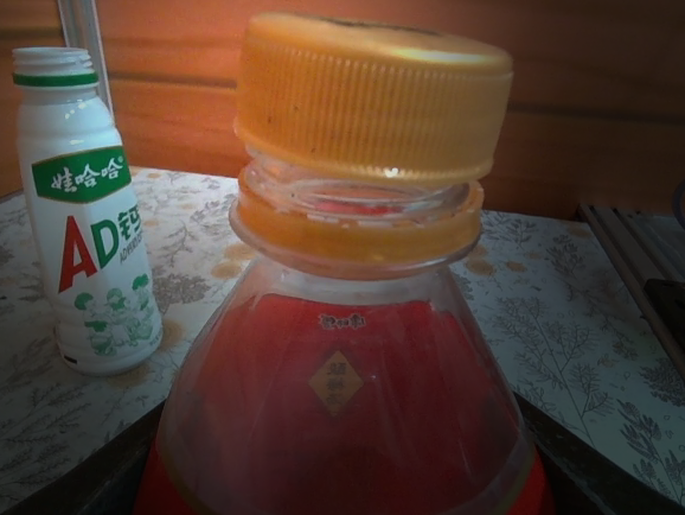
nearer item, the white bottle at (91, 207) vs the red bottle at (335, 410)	red bottle
